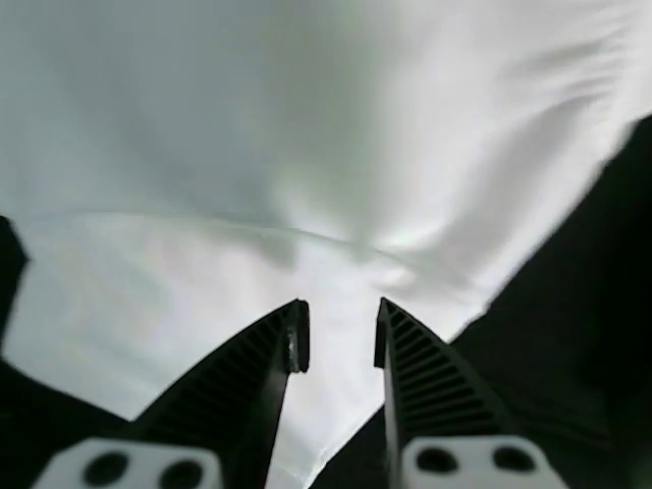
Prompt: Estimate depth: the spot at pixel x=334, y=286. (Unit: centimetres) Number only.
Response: 16.5

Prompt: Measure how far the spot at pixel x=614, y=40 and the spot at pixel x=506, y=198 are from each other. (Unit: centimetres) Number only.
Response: 5.4

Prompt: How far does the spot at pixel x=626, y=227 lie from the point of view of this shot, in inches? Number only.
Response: 6.1

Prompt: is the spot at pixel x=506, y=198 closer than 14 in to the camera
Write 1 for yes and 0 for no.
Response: 1

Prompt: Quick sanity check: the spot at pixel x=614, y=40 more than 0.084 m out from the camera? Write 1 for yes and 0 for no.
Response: 1

